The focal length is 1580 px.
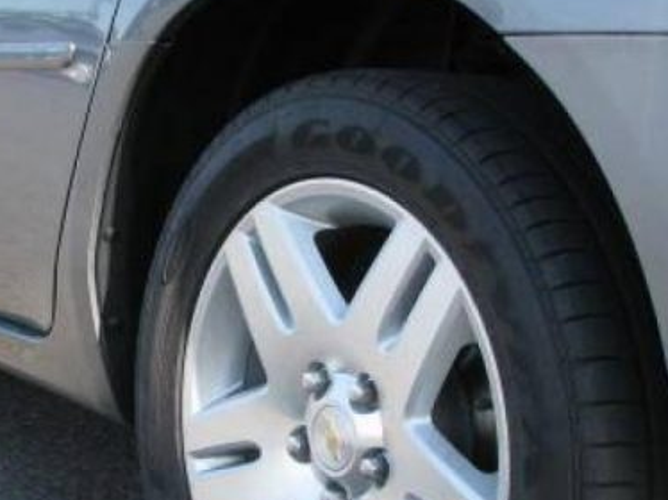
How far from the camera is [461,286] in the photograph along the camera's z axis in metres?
1.71

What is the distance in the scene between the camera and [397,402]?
1.79 metres

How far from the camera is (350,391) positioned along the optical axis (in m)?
1.85

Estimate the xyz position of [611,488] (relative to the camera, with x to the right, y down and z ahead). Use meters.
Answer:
(0.27, 0.23, 1.56)

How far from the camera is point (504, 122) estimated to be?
1.73 metres

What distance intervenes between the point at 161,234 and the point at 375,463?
0.51 m

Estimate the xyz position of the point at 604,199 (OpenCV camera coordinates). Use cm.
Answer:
(28, -5, 166)

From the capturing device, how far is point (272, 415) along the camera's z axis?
1967mm

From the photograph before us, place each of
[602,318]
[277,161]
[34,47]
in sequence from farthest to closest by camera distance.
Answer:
[34,47]
[277,161]
[602,318]

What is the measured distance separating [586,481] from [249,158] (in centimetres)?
63

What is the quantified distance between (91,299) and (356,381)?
55 centimetres

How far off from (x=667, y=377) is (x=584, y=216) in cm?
19

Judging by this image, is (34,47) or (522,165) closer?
(522,165)

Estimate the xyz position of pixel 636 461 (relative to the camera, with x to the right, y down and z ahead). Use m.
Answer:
(0.30, 0.21, 1.58)

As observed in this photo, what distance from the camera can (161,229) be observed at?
227 cm

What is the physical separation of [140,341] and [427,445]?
1.76 feet

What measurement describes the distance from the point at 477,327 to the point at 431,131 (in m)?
0.22

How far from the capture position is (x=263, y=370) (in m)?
2.06

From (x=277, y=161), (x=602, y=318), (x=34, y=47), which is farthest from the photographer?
(x=34, y=47)

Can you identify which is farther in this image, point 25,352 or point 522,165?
point 25,352

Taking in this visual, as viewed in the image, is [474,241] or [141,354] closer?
[474,241]

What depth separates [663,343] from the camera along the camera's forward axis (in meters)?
1.51

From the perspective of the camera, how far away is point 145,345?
212 cm
